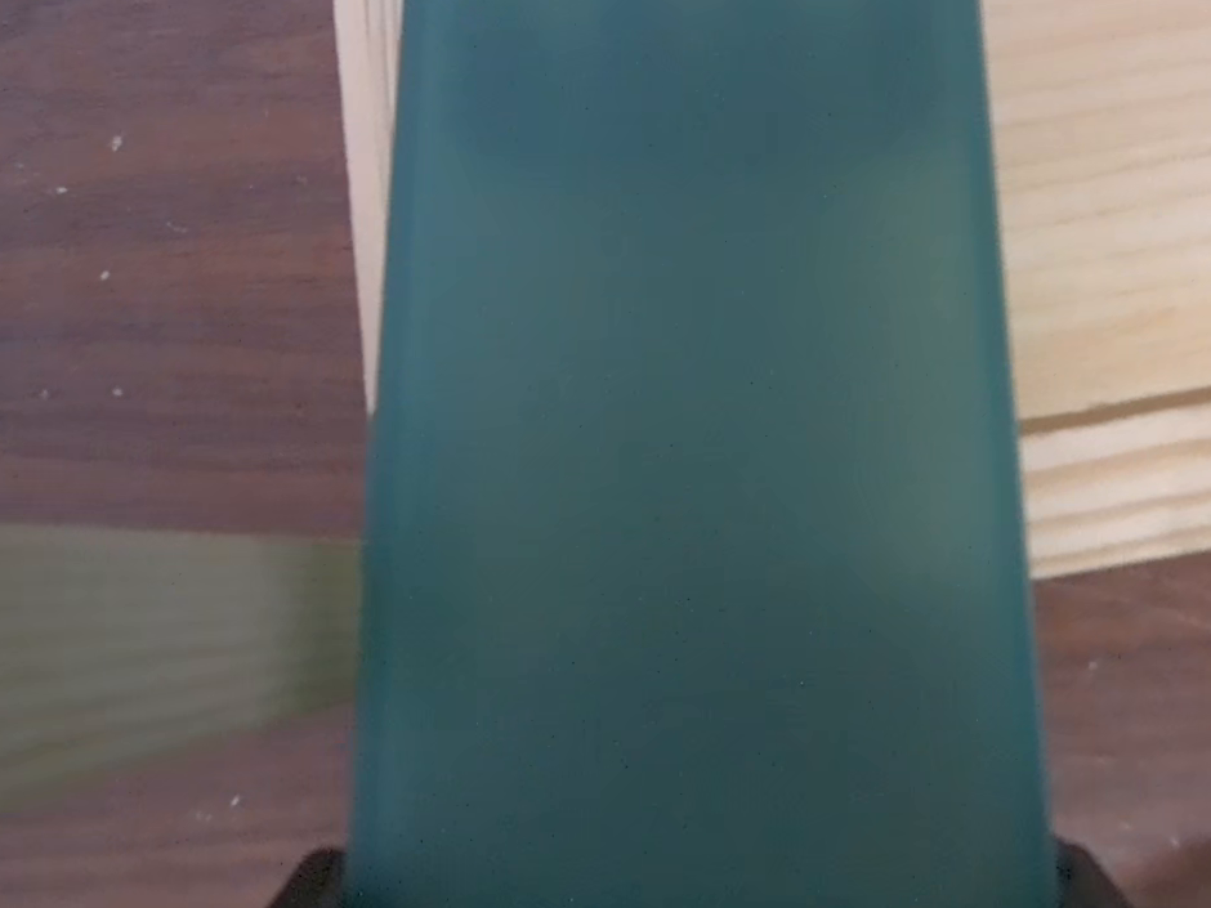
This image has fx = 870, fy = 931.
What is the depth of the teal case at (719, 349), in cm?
9.2
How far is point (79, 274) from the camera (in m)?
0.17
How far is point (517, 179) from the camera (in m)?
0.10
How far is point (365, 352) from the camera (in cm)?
16.1
